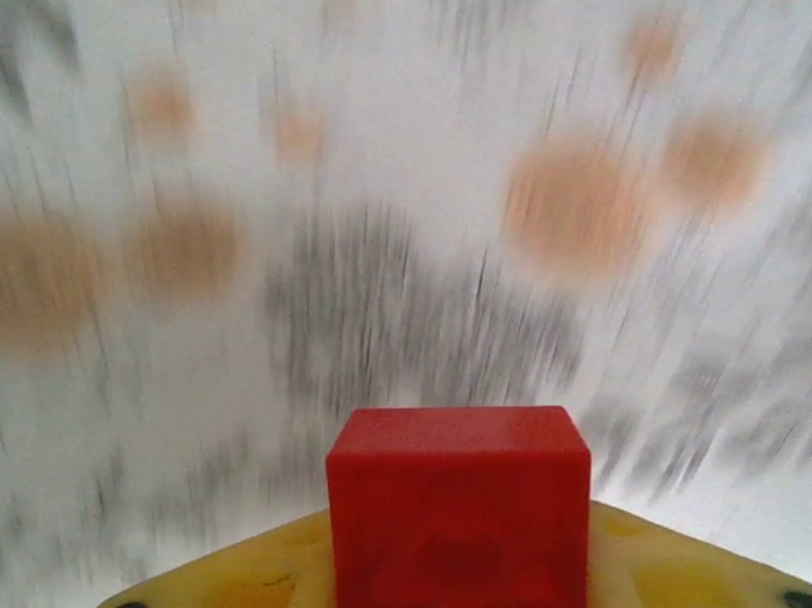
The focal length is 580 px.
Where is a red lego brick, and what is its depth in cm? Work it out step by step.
Pixel: (462, 504)
Edges: (334, 543), (586, 543)
Span in pixels = 586 − 334 = 252 px
Actual span ≈ 3.1 cm
Distance from the camera = focal length × actual span ÷ span in pixels = 580 × 3.1 ÷ 252 = 7.1 cm
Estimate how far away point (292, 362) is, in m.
0.152
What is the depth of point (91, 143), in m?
0.153
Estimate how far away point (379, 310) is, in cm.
15.4
